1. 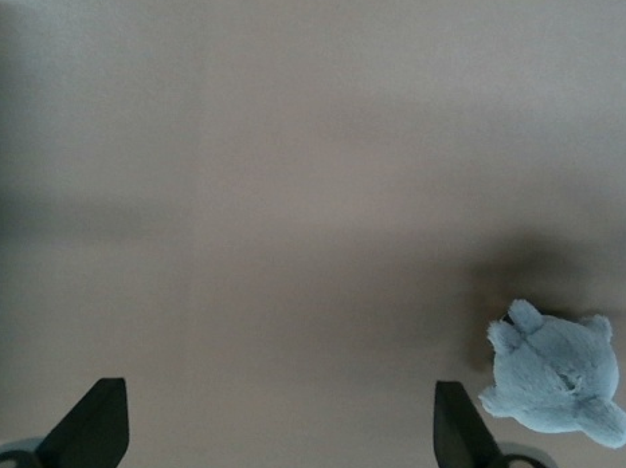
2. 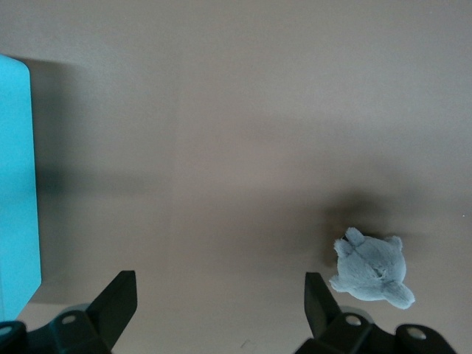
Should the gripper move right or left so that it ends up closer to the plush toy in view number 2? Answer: right
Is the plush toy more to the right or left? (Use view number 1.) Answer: right
